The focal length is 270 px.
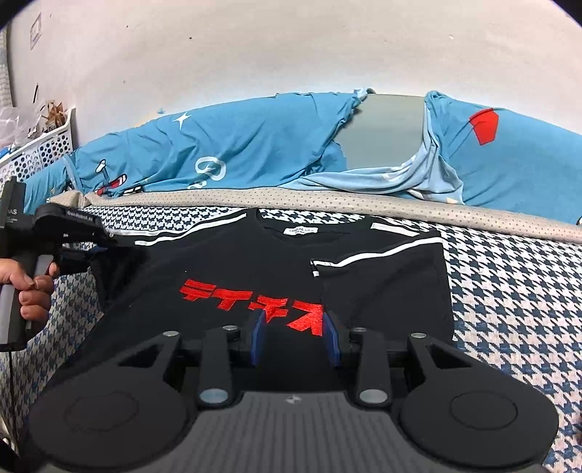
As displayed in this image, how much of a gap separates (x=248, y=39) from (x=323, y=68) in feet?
0.56

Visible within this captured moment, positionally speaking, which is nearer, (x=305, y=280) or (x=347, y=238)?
(x=305, y=280)

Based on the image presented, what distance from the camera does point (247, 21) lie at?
0.39 meters

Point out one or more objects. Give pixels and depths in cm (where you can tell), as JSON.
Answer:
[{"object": "black T-shirt", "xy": [226, 269], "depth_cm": 31.2}, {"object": "white basket", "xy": [39, 153]}, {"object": "houndstooth bed cover", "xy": [516, 291], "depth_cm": 22.5}, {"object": "blue printed quilt", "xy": [254, 153], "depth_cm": 45.0}]

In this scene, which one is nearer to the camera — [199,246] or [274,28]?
[199,246]

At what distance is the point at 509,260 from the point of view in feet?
0.86

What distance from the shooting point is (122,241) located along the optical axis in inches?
12.41

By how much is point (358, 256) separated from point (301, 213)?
15.0 cm

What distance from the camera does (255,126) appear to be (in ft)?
1.41

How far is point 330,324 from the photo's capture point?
11.2 cm

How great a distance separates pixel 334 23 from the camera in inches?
13.83

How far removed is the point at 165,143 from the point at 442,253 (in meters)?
0.55

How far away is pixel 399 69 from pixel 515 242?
0.34 m

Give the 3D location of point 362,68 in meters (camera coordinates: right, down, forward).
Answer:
(0.122, -0.323, 0.386)

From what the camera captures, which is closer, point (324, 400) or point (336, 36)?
point (324, 400)

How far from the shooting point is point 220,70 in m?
0.47

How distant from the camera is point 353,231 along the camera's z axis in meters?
0.33

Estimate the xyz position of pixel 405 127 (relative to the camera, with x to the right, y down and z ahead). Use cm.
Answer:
(16.8, -18.6, 35.1)
